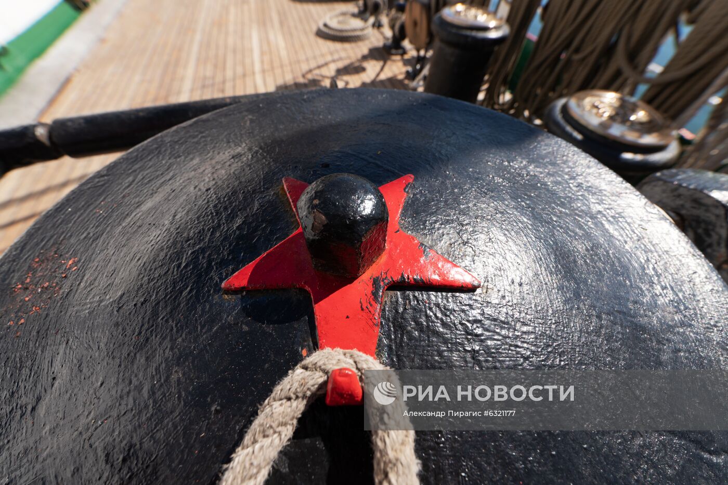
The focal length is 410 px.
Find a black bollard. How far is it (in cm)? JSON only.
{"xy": [614, 132], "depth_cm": 103.1}
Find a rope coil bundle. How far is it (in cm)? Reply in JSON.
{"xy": [346, 26], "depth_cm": 276.8}
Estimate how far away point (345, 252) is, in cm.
50.0
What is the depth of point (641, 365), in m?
0.526
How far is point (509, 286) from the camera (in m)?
0.540
